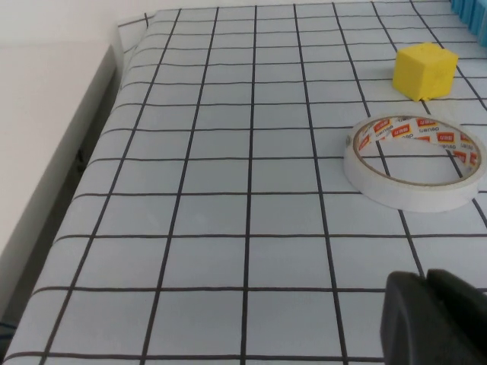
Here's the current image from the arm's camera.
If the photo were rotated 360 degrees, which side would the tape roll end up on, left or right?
Right.
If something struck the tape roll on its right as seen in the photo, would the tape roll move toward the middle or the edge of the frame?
The middle.
